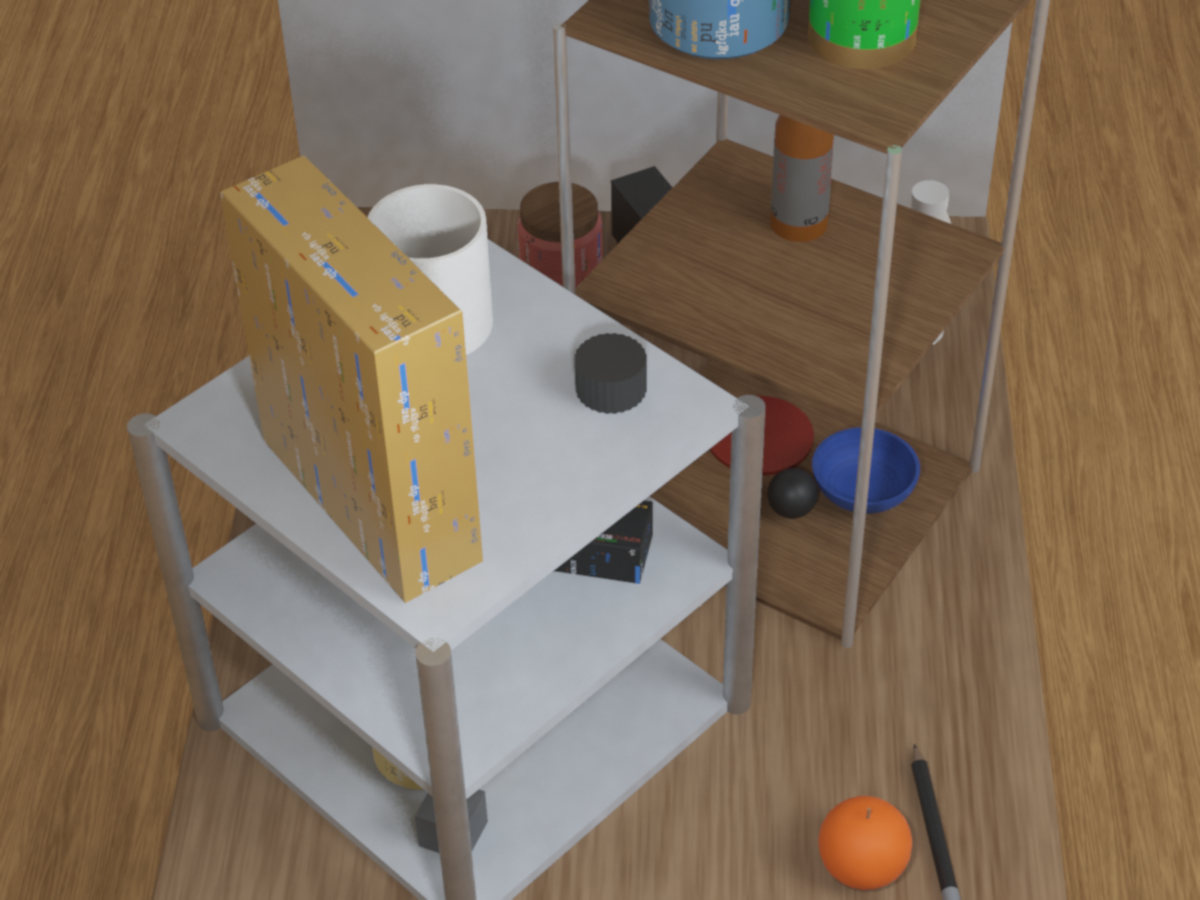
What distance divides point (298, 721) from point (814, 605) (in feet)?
1.310

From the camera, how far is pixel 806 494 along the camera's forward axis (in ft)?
5.759

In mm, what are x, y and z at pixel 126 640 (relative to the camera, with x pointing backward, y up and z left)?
(-2684, -227, 565)

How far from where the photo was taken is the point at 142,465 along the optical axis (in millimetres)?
1451

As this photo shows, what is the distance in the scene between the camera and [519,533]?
1.367 meters

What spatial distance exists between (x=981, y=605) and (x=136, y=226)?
5.991 feet

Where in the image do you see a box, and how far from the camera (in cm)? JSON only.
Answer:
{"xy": [357, 375], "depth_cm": 122.1}

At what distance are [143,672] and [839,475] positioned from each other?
1.141 metres

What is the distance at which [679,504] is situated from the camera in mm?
1794

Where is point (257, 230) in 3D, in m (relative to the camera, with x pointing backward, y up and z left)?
(-1.254, 0.122, 0.191)

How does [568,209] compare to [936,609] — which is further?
[936,609]

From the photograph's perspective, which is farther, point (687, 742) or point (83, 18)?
point (83, 18)

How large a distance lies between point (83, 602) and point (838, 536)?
1.263 m

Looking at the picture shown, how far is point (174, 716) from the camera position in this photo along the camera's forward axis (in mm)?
2604

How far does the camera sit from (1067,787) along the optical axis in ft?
8.244

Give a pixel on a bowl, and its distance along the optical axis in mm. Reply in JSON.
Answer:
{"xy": [886, 469], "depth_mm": 1808}

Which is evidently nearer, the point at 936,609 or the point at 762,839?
the point at 762,839

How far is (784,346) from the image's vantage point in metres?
1.581

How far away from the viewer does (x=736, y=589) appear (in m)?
1.554
